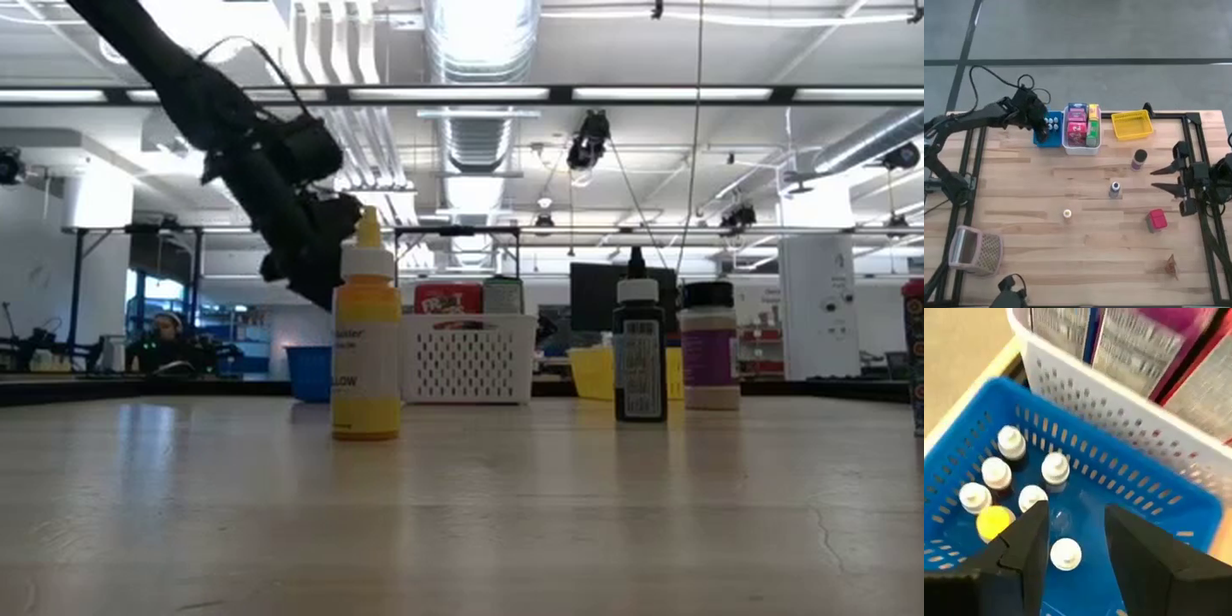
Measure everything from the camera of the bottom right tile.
> What distance along the pointing axis separates the jaws from the blue bin located at column 947, row 493 in inches? Number only.
2.3
> Relative to where the hand is now, is the blue bin located at column 947, row 493 left or right?
left
